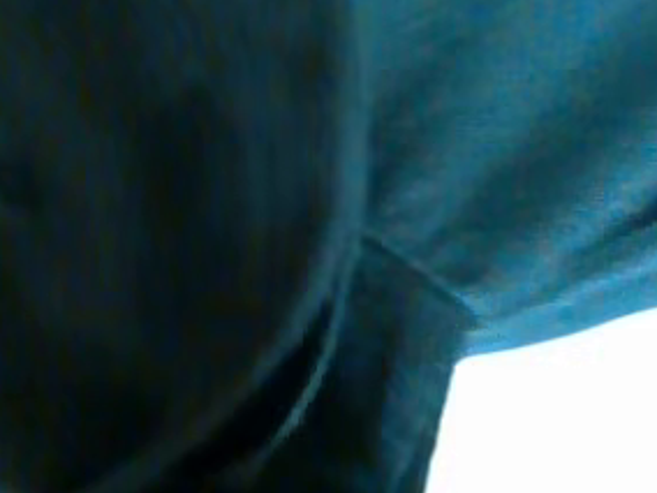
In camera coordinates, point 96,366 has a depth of 114 mm.
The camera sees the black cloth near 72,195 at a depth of 111 mm.
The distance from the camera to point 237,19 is 101 mm.
